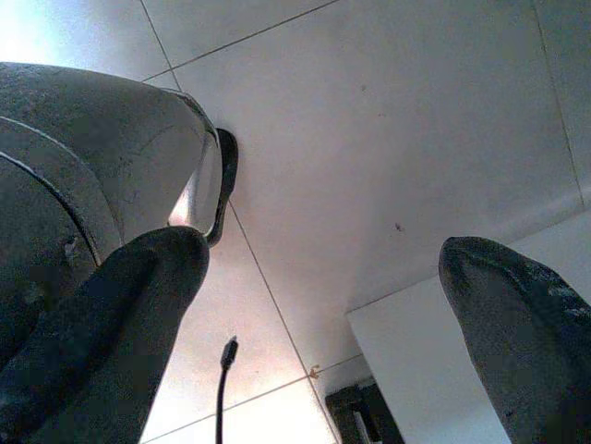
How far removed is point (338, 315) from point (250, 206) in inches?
9.93

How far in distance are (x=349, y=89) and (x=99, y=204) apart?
1.754 ft

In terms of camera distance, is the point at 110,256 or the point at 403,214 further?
the point at 403,214

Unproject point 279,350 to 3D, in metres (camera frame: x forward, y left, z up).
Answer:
(0.692, 0.031, -0.245)

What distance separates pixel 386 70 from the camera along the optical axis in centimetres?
58.5

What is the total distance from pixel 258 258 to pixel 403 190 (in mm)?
274

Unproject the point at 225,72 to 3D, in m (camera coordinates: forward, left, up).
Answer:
(0.566, 0.106, 0.219)

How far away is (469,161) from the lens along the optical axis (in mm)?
630

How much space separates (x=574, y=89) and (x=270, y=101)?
0.507 metres

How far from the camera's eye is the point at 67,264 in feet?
0.314

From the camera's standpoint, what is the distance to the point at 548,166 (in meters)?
0.646

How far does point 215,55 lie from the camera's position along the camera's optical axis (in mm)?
559

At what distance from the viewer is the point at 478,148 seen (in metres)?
0.627

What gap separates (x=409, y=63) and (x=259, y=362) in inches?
22.65

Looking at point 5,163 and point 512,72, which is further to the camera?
point 512,72

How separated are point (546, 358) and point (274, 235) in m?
0.577

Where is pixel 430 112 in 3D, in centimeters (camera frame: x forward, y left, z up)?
(60.5, -21.8, 17.0)

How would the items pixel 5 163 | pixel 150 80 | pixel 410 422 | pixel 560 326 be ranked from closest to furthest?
pixel 560 326
pixel 5 163
pixel 410 422
pixel 150 80

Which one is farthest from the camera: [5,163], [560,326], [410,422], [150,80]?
[150,80]

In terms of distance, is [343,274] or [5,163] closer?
[5,163]

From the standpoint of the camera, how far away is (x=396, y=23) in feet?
1.876

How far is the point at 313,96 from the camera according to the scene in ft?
1.916

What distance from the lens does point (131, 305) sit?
66 mm
